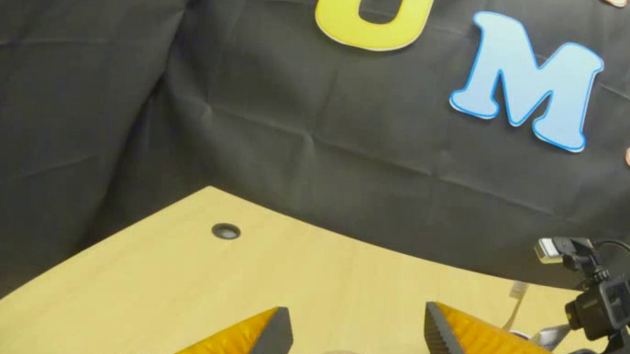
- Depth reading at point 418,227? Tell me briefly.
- Roughly 75.8 cm.
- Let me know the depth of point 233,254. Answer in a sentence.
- It's about 51.8 cm away.
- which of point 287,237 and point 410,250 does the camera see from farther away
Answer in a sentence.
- Point 410,250 is the more distant one.
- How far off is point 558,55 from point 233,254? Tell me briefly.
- Roughly 98.0 cm.
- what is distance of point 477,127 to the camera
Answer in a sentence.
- I'd say 67.2 cm.
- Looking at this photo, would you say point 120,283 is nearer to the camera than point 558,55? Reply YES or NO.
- YES
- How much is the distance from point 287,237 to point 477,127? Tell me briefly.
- Straight line: 57.1 cm.
